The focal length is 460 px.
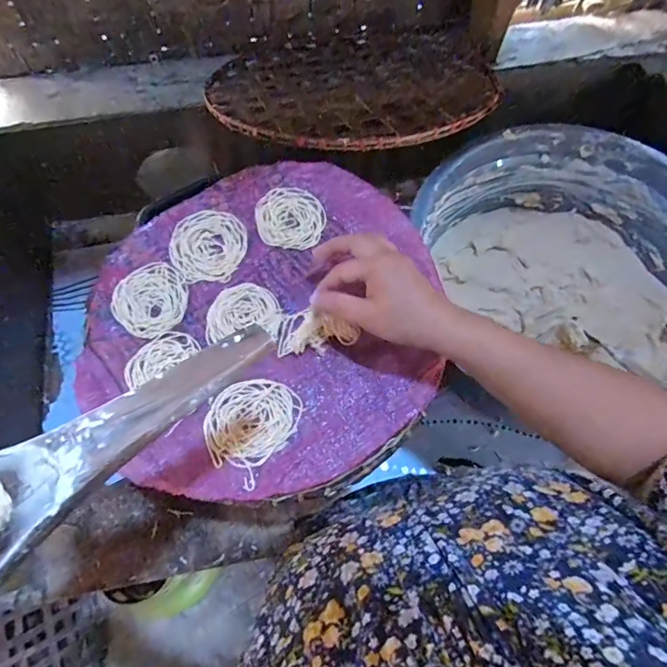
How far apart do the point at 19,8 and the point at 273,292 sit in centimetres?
59.3

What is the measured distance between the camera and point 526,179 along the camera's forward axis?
68.2 centimetres

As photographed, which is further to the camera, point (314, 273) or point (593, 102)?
point (593, 102)

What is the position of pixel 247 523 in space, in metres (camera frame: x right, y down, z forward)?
(-0.107, 0.235, 0.573)

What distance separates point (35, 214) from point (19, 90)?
0.227 metres

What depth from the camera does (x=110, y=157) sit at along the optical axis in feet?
2.248

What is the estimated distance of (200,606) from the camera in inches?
48.01

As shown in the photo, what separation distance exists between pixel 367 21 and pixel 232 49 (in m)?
0.222

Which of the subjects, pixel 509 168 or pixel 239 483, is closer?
pixel 239 483

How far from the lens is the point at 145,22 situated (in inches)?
27.23

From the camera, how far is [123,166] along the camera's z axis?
699 mm

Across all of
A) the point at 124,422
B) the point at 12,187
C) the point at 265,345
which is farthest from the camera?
the point at 12,187

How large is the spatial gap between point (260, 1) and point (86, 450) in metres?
0.726

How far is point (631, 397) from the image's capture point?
13.55 inches

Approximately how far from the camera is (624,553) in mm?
245

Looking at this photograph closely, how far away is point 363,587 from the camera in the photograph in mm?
277

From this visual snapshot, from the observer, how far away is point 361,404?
42.6 cm

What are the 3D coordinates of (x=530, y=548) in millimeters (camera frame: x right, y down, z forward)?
(114, 124, 268)

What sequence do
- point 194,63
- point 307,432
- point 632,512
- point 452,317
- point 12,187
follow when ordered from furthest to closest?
point 194,63 → point 12,187 → point 307,432 → point 452,317 → point 632,512

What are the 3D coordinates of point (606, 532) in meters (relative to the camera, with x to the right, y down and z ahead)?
(0.153, 0.112, 0.262)

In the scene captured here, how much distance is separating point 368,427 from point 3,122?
2.308 feet

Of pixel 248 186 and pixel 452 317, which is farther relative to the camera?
pixel 248 186

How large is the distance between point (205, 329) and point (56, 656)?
1.174m
